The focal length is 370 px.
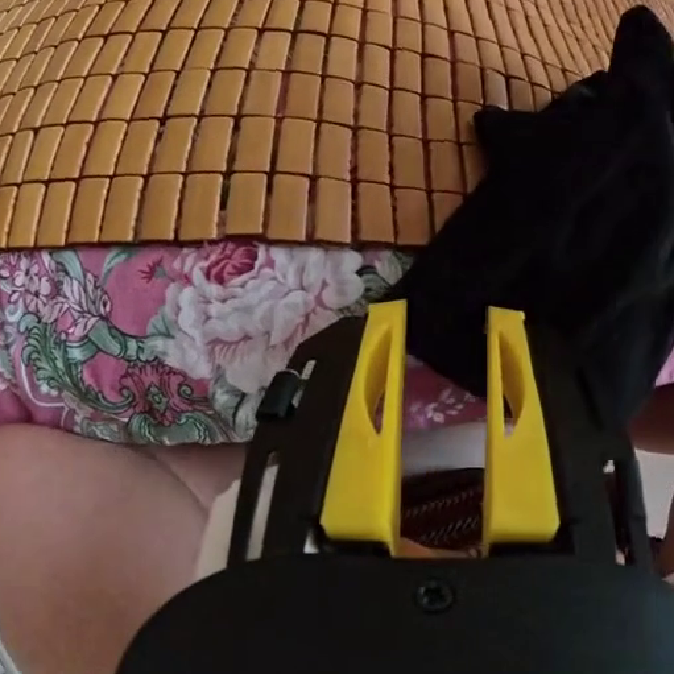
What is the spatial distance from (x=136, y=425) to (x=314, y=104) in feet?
0.836

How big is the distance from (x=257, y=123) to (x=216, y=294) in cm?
12.3

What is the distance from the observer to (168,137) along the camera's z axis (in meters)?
0.234

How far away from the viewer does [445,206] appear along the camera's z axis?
250mm

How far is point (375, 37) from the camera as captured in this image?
0.856 feet

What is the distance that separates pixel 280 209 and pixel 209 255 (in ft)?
0.176

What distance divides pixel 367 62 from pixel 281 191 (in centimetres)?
14.3

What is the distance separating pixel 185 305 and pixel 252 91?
161 millimetres

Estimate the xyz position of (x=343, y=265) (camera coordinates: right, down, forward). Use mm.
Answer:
(3, -46, 240)

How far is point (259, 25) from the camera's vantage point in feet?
0.815

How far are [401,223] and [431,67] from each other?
16.0 centimetres

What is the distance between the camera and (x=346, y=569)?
0.054 meters

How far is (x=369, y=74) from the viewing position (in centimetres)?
25.7

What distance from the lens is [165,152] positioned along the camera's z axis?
0.764 ft

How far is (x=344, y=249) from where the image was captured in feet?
0.790

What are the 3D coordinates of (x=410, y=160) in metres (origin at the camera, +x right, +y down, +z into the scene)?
(0.049, -0.130, 0.251)

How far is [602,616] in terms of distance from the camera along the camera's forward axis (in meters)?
0.037

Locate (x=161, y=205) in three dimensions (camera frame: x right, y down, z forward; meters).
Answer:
(-0.120, -0.082, 0.229)
